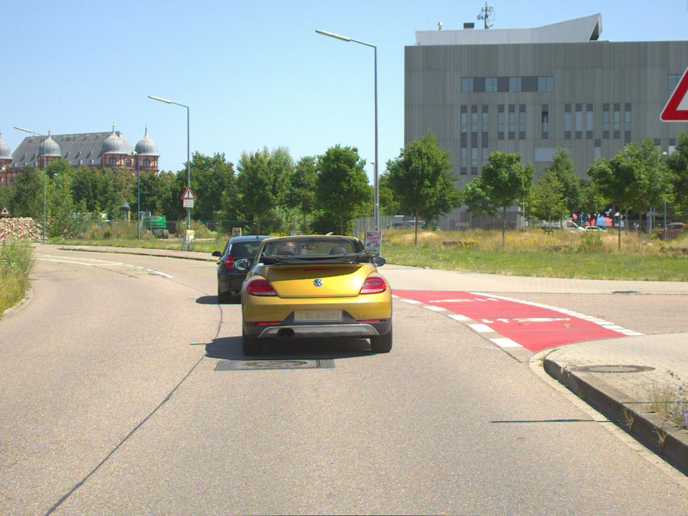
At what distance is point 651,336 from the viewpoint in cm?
1863

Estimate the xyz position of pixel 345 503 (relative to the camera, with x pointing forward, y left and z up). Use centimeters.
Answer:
(799, -1, -132)

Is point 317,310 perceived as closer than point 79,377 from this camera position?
No

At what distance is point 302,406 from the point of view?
12.4 meters

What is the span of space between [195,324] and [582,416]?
12200 mm

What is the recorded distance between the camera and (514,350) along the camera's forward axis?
1722cm

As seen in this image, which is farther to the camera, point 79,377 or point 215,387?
point 79,377

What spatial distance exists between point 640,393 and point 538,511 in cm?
435

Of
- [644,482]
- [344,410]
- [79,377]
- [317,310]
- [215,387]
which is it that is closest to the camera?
[644,482]

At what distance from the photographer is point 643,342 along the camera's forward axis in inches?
702

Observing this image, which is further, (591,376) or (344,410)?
(591,376)

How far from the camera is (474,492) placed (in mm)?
8361

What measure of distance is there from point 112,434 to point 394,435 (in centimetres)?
206

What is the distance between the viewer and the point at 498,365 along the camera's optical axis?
1554cm

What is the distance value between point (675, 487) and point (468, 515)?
1473 millimetres

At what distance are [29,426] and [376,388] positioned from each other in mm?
3675

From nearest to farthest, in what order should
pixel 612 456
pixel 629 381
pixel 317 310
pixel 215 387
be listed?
1. pixel 612 456
2. pixel 629 381
3. pixel 215 387
4. pixel 317 310

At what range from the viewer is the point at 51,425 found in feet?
36.9

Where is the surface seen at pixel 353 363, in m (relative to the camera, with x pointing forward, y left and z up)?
(16.19, -0.11, -1.15)

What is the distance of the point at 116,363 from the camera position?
16.6 metres

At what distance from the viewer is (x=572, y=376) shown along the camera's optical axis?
14.3 m

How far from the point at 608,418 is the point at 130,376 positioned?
546 centimetres

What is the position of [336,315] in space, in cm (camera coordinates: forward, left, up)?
(1642, 8, -64)
